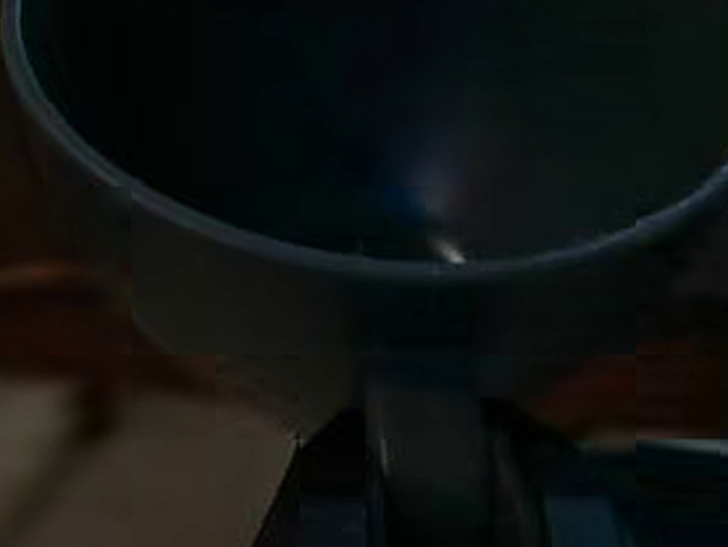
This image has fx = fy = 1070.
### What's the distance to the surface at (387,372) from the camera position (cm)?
The camera is 10.4 cm from the surface at (387,372).

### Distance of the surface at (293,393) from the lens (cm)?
Depth: 11.6 cm.

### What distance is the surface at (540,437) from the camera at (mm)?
97 mm or so.

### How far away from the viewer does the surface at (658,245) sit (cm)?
It's about 10.6 cm away.

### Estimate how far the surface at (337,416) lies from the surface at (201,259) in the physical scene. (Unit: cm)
It comes to 2.1 cm.

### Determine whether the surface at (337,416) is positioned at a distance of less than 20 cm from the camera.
yep

